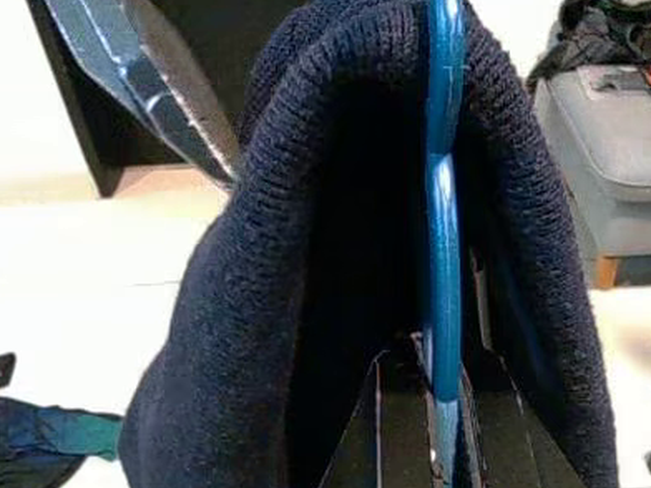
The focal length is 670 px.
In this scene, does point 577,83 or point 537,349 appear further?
point 577,83

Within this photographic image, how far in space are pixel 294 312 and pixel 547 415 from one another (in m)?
0.04

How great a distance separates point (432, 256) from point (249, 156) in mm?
24

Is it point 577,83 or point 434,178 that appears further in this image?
point 577,83

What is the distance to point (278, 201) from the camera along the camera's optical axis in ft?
0.26

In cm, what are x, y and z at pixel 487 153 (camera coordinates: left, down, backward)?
(-1.9, -1.1, -7.9)

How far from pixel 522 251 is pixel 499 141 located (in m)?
0.02

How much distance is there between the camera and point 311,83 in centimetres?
7.6

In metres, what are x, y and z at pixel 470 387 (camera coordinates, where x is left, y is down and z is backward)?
(-0.018, 0.018, -0.080)

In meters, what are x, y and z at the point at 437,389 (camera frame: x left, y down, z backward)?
(-0.013, 0.017, -0.079)

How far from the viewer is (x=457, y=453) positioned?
7.7 cm

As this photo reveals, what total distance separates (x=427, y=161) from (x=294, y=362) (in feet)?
0.13

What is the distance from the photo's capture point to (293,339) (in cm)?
9.4

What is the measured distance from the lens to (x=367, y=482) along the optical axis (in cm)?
7.1

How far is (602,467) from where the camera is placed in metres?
0.10

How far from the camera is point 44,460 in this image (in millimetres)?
1015

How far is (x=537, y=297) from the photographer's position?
3.49 inches

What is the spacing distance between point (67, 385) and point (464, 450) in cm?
116.0

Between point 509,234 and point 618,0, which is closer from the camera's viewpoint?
point 509,234

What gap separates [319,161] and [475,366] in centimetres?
3.2

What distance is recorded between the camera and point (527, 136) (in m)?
0.08
